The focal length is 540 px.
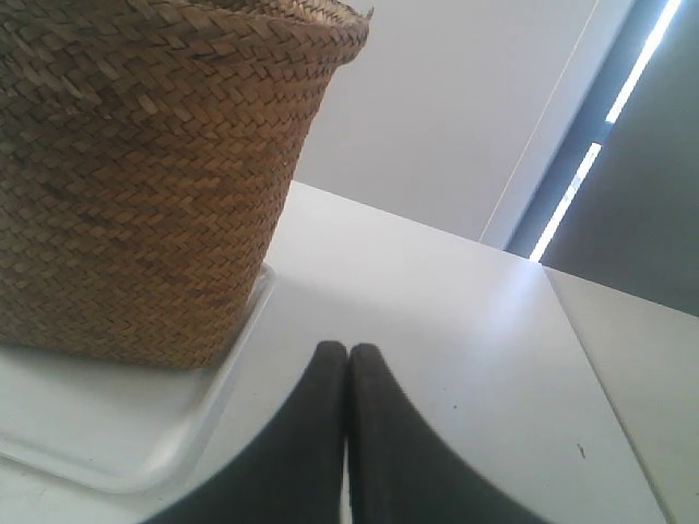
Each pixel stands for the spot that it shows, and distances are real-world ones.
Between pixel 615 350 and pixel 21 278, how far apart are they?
569 mm

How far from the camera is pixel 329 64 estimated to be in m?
0.294

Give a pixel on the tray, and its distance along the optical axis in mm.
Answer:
[97,430], 316 mm

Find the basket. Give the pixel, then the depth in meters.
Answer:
[142, 174], 0.274 meters

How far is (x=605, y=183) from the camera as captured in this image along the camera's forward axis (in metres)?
1.021

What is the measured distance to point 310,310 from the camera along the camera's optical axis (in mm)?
487

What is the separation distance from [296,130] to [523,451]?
0.291 meters

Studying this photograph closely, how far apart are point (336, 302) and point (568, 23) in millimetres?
822

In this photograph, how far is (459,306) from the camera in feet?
1.900

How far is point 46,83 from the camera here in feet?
0.783

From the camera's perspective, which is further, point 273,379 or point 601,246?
point 601,246

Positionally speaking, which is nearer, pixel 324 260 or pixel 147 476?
pixel 147 476

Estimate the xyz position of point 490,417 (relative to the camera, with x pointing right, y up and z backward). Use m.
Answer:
(0.113, -0.143, -0.431)

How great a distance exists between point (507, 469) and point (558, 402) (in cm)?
11.8

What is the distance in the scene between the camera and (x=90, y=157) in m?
0.264

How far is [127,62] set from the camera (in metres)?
0.233

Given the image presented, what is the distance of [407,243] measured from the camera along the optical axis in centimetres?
68.4

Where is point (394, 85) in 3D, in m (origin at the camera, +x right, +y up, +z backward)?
(0.094, 0.313, -1.101)

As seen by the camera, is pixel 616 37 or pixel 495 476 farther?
pixel 616 37
